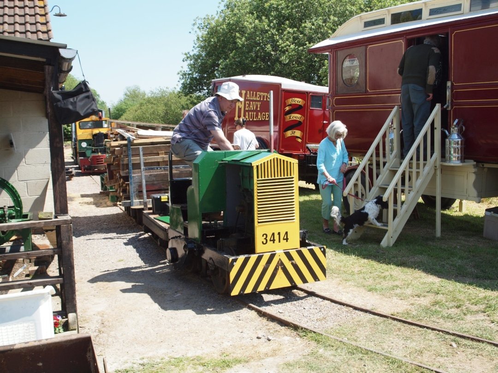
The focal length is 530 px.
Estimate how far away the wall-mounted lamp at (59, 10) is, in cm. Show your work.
Opposite edges: (52, 6), (65, 16)
Real size ≈ 25.6 cm
Apparent size = √((65 - 52)² + (16 - 6)²) = 16 px
Distance = focal length × real size / apparent size = 530 × 25.6 / 16 = 848.0 cm
